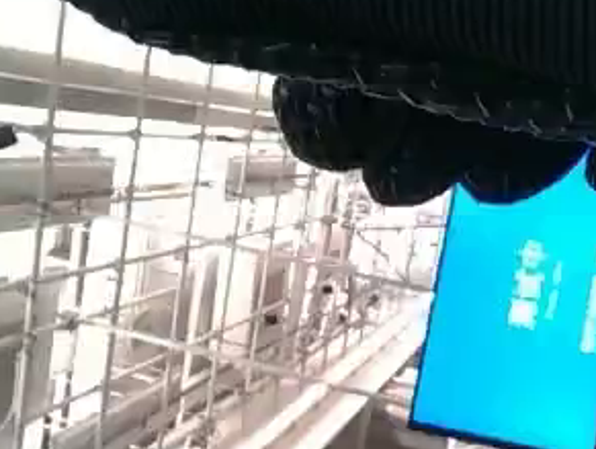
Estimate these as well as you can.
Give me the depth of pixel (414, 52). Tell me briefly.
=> The camera is 0.065 metres from pixel (414, 52).
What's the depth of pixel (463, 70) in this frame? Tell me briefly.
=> The camera is 0.064 metres from pixel (463, 70).
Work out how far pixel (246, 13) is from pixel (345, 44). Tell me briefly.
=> Roughly 0.009 metres.
